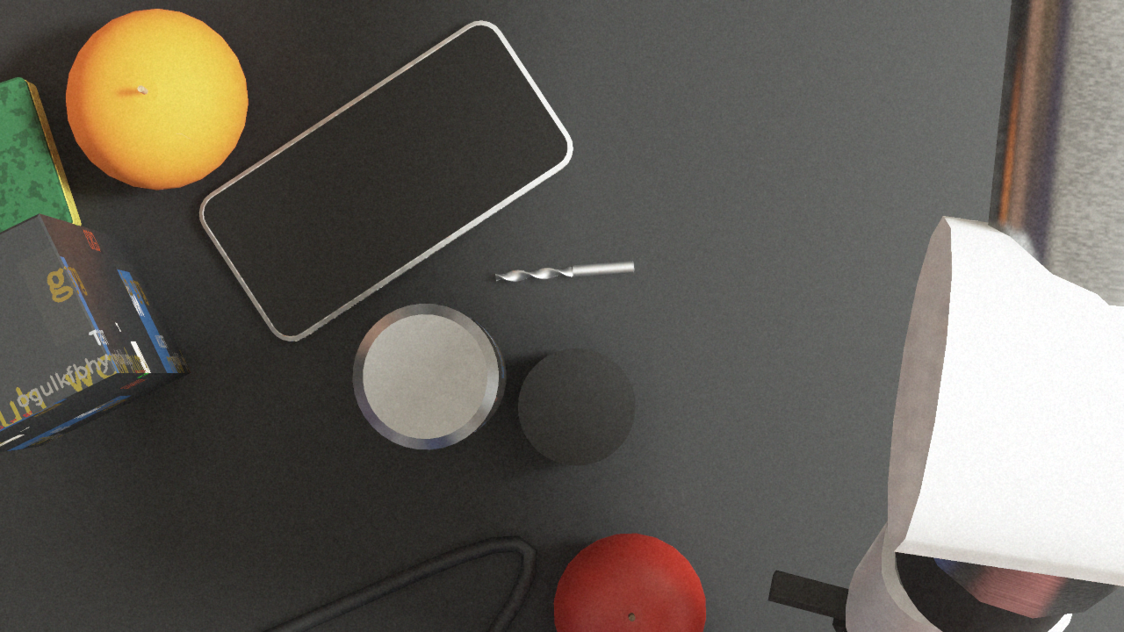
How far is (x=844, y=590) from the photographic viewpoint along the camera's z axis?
38.63 inches

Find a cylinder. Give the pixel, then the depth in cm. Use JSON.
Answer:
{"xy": [576, 406], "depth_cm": 110.0}

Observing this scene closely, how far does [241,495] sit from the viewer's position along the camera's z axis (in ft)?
3.746

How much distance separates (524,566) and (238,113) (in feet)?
0.708

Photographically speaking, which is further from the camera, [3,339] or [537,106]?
[537,106]

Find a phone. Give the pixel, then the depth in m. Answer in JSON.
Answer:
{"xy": [385, 181], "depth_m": 1.136}

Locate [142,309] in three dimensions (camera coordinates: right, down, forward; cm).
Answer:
(-16.4, -0.3, 109.2)

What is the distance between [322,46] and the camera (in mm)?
1145

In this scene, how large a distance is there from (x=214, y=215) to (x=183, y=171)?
43mm

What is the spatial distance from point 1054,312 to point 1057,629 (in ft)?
0.586

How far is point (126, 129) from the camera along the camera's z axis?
1.082m

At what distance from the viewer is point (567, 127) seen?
3.756 ft

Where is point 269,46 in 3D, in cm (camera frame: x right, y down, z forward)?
(-12.0, -11.0, 114.6)

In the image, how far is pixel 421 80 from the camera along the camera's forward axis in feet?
3.730

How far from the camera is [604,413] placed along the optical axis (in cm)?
110.0

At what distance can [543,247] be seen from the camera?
45.03 inches

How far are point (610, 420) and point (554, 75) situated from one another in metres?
0.148

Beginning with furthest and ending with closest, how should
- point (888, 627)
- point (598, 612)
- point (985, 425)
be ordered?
point (598, 612), point (888, 627), point (985, 425)

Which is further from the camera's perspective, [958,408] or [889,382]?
[889,382]
